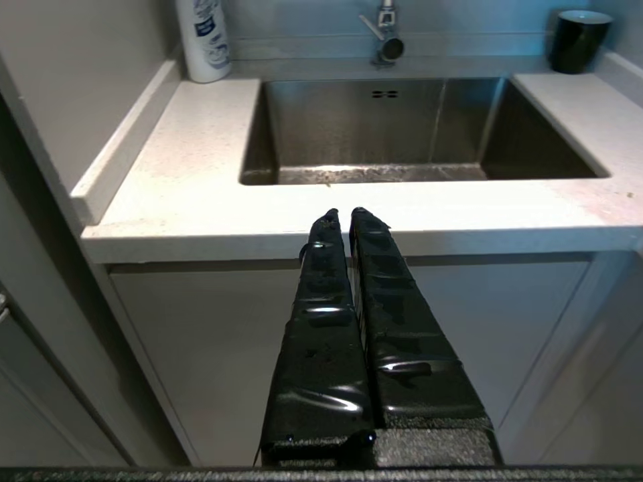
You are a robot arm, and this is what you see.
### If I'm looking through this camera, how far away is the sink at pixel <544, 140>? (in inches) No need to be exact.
29

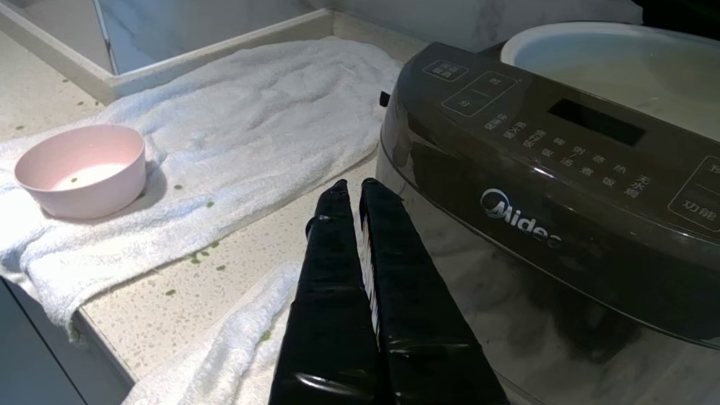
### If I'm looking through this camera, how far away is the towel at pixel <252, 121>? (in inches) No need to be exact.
23

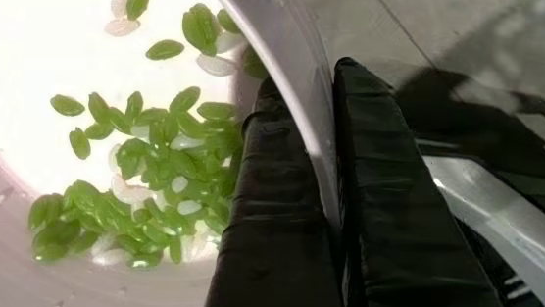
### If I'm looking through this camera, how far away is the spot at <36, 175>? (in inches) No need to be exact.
6

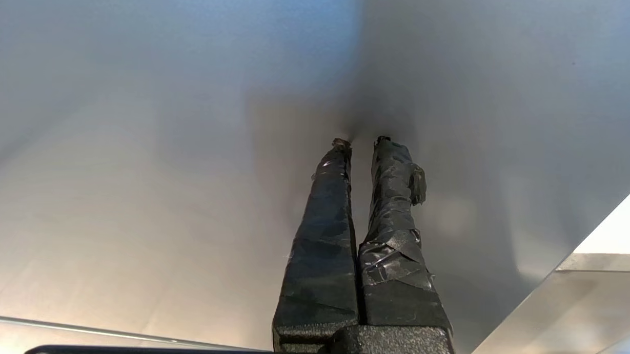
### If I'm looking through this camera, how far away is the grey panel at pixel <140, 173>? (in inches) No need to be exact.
6

